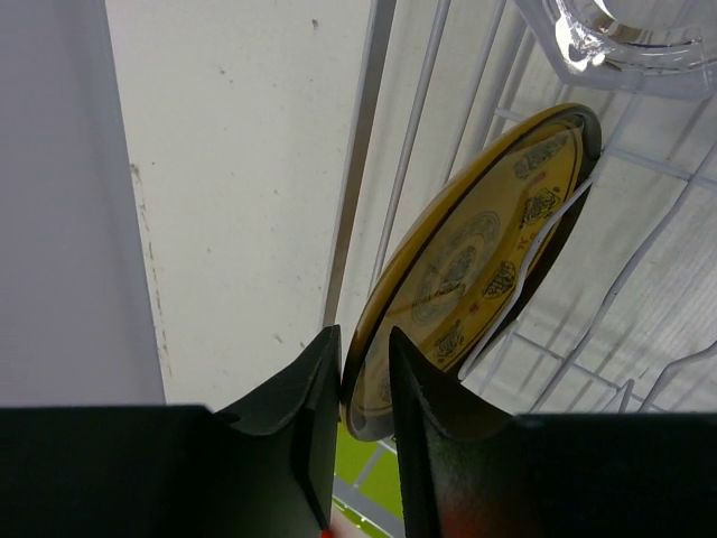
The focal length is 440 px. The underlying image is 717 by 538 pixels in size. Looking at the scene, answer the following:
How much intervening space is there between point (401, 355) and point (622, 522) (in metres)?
0.089

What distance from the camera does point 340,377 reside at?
13.7 centimetres

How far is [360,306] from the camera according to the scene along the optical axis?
0.323m

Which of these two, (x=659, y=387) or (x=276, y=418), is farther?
(x=659, y=387)

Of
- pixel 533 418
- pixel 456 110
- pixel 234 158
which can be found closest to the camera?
pixel 533 418

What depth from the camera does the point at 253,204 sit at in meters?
0.332

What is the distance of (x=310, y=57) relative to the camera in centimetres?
25.2

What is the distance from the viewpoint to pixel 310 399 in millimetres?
90

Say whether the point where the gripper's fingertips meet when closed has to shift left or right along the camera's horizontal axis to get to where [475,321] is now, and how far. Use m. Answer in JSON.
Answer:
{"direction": "right", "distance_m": 0.054}

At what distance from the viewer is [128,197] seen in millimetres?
419

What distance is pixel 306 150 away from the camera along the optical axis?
28.4 centimetres

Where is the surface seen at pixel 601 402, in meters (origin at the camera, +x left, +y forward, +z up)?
(-0.138, 0.258, -0.075)

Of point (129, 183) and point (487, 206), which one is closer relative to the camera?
point (487, 206)

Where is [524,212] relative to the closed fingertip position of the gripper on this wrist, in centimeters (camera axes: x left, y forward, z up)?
(-6.8, 3.7, 4.5)

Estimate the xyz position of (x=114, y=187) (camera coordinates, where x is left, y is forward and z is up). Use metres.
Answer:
(0.242, 0.418, 0.084)

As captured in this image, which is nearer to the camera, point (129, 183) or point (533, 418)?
point (533, 418)

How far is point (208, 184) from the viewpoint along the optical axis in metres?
0.348

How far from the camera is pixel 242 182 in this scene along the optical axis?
0.328 m

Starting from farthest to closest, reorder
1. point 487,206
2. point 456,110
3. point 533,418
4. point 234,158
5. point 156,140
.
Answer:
point 156,140
point 234,158
point 456,110
point 487,206
point 533,418

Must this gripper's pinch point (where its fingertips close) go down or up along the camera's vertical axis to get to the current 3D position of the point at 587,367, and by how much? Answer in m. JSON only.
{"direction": "down", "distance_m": 0.035}

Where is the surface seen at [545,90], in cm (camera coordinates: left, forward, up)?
(-8.1, 19.9, 8.4)

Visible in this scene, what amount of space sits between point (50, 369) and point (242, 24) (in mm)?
410

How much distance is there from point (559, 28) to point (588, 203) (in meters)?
0.079

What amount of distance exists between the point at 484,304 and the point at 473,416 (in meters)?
0.142

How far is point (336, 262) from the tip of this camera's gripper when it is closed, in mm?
170

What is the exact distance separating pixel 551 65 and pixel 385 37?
84mm

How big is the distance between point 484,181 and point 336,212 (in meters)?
0.160
